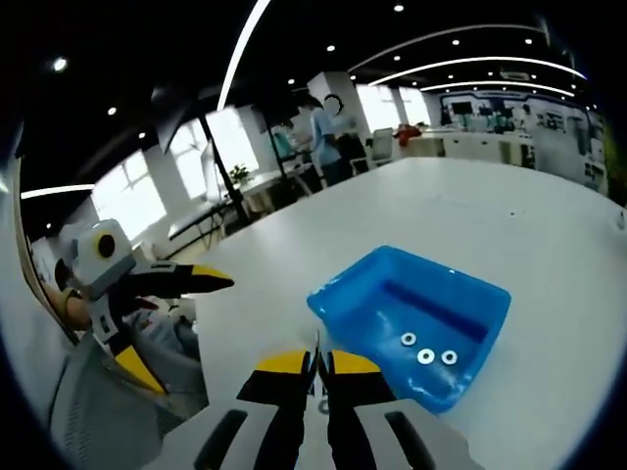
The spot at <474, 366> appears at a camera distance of 9.1 centimeters.
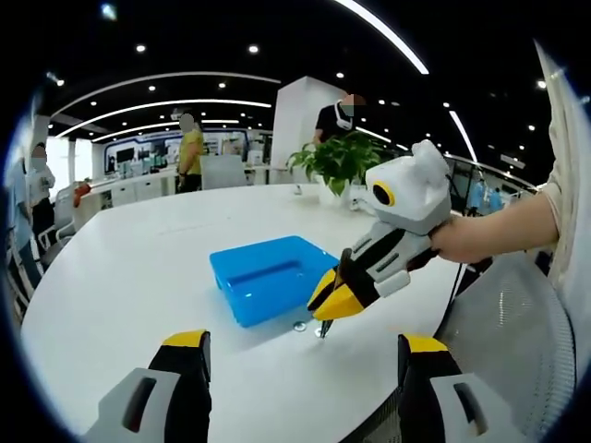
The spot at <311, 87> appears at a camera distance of 237.6 centimeters.
